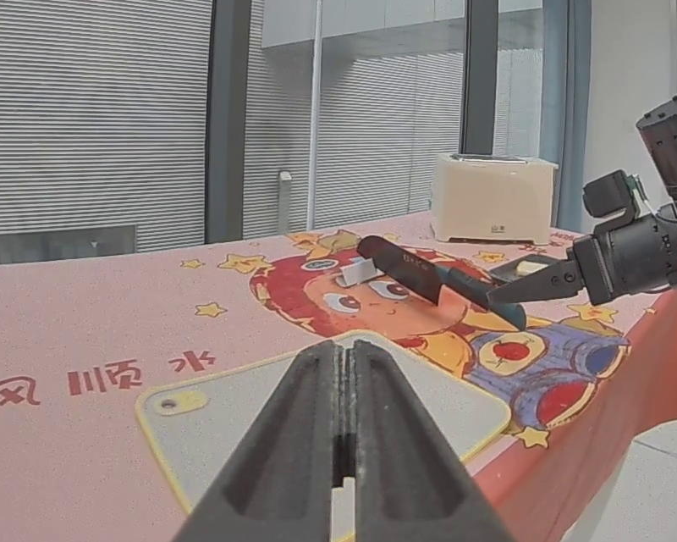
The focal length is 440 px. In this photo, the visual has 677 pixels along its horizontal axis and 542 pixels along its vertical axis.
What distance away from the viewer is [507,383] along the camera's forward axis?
1.414ft

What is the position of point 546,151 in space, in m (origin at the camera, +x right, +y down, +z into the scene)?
(1.246, -0.652, 2.437)

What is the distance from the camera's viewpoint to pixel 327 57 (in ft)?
5.075

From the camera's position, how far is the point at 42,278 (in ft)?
1.790

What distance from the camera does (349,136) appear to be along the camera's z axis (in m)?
1.739

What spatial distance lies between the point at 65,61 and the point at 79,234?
0.526m

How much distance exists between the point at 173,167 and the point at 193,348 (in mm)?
1077

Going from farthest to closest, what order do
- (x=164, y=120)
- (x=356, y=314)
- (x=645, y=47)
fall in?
(x=645, y=47), (x=164, y=120), (x=356, y=314)

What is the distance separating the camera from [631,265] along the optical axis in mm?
334

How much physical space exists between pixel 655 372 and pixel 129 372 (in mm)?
727

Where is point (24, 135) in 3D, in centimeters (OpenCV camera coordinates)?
(-90.2, -32.9, 105.6)

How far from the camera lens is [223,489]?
6.4 cm

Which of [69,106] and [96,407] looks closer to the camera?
[96,407]

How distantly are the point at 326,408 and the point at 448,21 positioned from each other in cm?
228.1

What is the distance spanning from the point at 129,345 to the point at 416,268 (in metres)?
0.361

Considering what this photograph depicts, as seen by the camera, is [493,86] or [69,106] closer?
[69,106]

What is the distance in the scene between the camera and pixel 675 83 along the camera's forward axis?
2069mm

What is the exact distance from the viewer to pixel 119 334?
46.3cm

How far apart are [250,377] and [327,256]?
0.367 metres

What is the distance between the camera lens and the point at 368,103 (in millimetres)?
1748

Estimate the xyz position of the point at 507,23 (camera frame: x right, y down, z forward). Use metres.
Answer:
(0.994, -1.352, 2.160)

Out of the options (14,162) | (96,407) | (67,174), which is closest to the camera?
(96,407)

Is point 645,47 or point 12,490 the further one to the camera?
point 645,47
